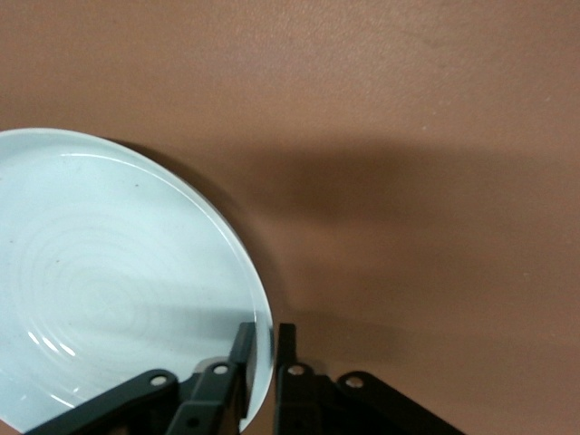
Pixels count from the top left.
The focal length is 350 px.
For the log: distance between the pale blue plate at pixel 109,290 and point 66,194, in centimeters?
It comes to 5.2 centimeters.

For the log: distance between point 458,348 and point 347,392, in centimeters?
It comes to 8.8 centimeters.

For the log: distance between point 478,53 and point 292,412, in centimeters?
It comes to 13.7 centimeters.

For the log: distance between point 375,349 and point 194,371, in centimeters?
It comes to 9.3 centimeters.

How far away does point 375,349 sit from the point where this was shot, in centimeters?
It's about 17.2 centimeters away.

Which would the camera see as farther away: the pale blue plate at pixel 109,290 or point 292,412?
It's the pale blue plate at pixel 109,290.

